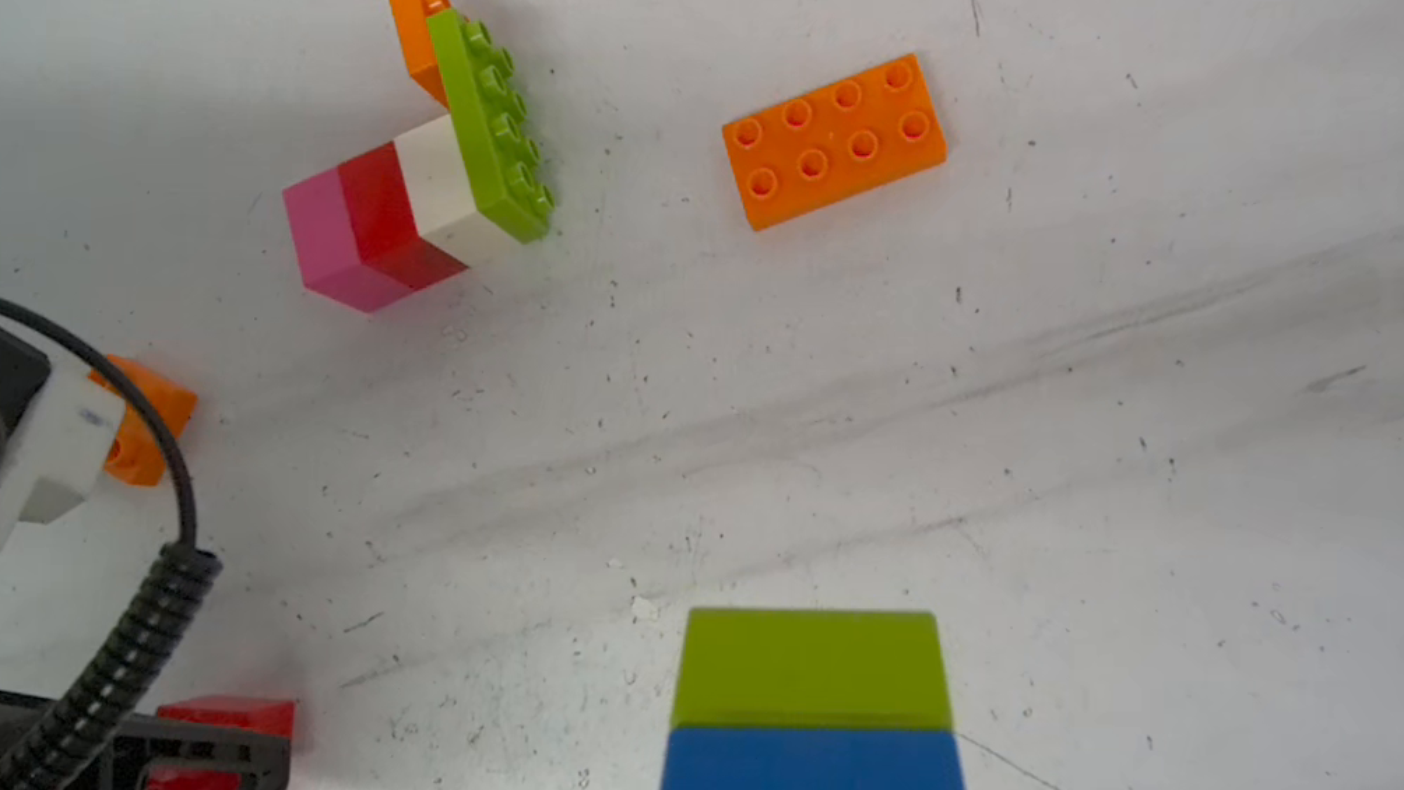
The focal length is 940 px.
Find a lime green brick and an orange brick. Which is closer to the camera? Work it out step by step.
Lime green brick: at (845, 670), depth ≈ 10.8 cm
Orange brick: at (827, 146), depth ≈ 28.7 cm
Depths: 10.8 < 28.7
Closer to the camera: lime green brick
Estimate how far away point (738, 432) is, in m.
0.286
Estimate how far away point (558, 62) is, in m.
0.320
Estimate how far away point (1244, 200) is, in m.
0.277
